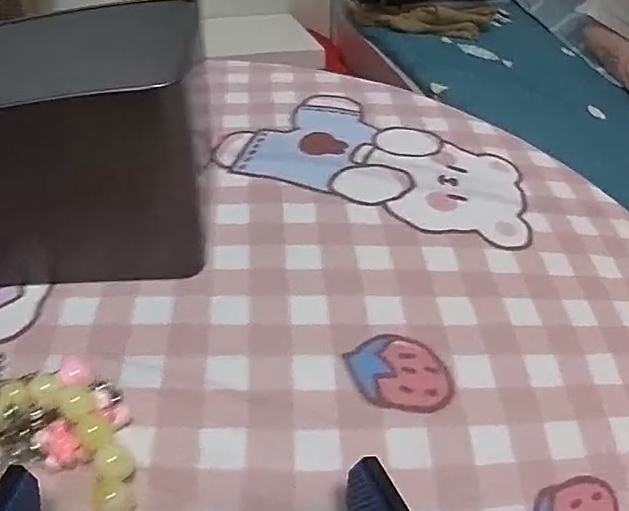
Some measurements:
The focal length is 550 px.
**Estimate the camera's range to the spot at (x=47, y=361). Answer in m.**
About 0.150 meters.

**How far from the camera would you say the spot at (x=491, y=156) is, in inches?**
The camera is 10.0 inches from the spot at (x=491, y=156).

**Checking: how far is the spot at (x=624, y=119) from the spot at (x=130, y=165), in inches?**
Just about 45.6 inches.

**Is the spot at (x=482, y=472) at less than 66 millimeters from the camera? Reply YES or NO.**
NO

